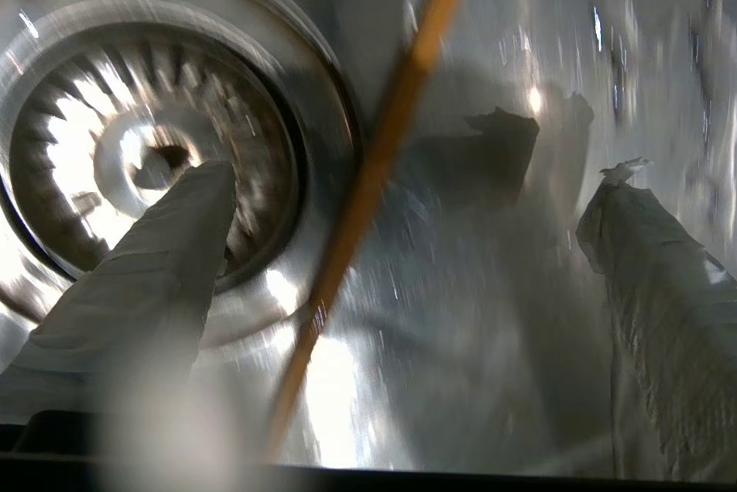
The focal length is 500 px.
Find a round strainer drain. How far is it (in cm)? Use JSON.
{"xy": [142, 101], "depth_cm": 14.8}
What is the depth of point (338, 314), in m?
0.17
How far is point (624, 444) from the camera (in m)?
0.20
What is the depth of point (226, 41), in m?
0.14
